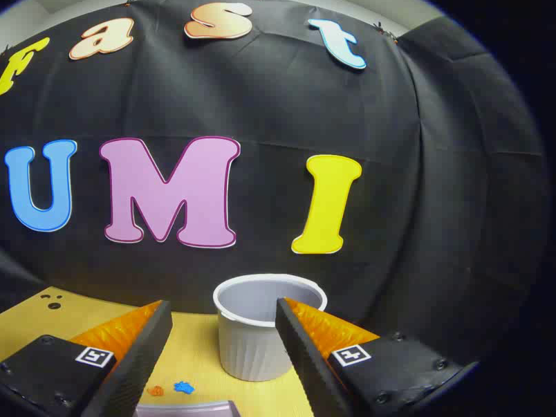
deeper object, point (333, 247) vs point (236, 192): point (333, 247)
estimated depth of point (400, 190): 0.64 metres
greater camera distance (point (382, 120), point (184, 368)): point (382, 120)
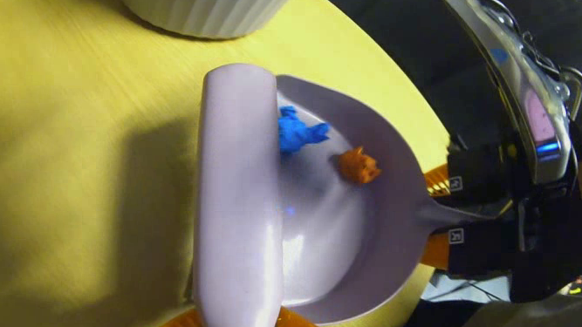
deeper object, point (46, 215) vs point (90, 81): point (90, 81)
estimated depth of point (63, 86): 0.15 metres
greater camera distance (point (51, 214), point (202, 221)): point (51, 214)
